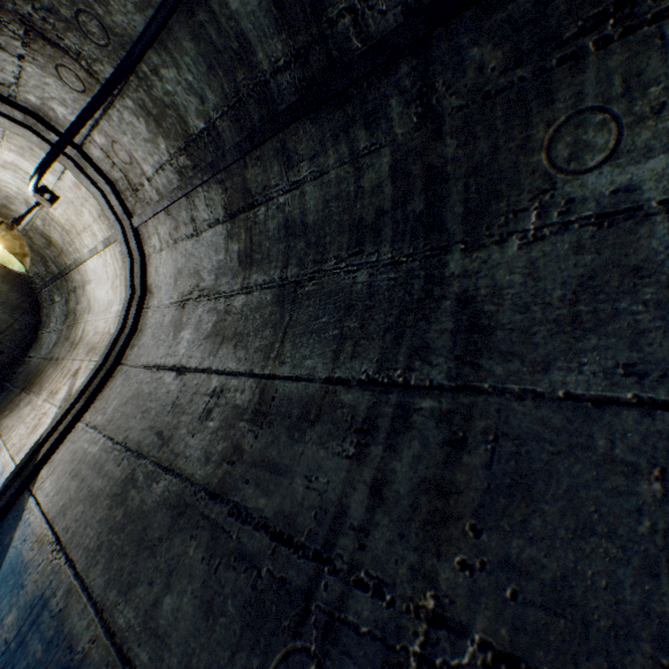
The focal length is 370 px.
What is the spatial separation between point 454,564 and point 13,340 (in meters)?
5.58

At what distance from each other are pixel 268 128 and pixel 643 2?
0.94 metres

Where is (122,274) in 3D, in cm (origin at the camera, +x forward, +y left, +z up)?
(243, 142, 41)

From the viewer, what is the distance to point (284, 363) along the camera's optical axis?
1.05 meters

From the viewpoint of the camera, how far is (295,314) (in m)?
1.13

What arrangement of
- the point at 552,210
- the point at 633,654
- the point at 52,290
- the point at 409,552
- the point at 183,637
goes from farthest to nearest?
the point at 52,290, the point at 183,637, the point at 552,210, the point at 409,552, the point at 633,654

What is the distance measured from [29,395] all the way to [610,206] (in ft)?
12.8

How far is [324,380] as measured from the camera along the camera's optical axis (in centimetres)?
92

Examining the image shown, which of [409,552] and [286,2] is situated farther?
[286,2]

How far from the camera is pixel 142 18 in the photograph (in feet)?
3.86

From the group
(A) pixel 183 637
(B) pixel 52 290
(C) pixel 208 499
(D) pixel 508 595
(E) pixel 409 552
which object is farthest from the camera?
(B) pixel 52 290

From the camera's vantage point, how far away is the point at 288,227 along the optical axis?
4.05 feet

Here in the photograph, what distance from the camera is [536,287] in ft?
2.19

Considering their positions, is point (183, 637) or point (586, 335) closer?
point (586, 335)

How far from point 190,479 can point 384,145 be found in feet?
3.42

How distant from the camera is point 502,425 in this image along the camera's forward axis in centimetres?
60

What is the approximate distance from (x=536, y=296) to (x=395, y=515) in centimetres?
45

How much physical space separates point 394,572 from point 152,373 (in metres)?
1.42

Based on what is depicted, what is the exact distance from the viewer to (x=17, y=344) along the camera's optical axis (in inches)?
174

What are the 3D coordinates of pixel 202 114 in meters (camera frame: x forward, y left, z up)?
(1.35, 0.50, 0.83)

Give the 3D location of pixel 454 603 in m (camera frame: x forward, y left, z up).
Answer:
(0.51, -0.16, -0.36)

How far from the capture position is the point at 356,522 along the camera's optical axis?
2.17 feet

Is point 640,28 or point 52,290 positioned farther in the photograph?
point 52,290
